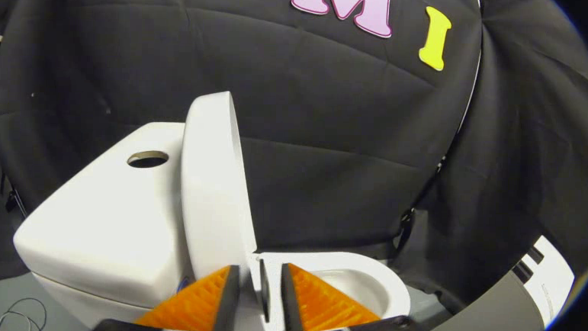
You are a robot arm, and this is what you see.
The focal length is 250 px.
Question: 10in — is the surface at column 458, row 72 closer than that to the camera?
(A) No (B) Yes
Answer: (A) No

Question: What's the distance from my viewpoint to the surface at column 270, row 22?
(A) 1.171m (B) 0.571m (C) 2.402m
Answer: (B) 0.571m

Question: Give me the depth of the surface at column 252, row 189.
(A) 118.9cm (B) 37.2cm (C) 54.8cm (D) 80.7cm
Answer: (D) 80.7cm

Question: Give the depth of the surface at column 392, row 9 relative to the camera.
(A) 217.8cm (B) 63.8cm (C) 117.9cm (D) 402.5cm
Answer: (B) 63.8cm

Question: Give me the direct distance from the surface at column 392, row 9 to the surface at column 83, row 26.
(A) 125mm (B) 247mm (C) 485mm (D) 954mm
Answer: (D) 954mm

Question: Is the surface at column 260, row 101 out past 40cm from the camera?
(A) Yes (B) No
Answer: (A) Yes

